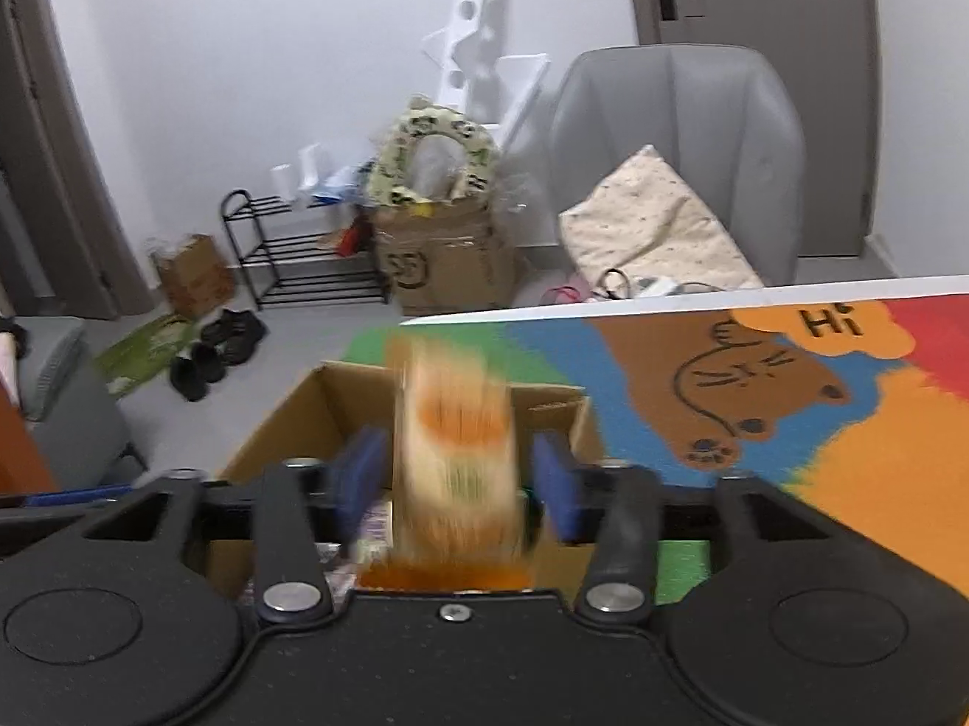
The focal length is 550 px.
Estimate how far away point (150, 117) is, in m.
2.153
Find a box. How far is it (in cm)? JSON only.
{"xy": [445, 257], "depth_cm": 179.2}
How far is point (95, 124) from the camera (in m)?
2.113
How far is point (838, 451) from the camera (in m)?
0.284
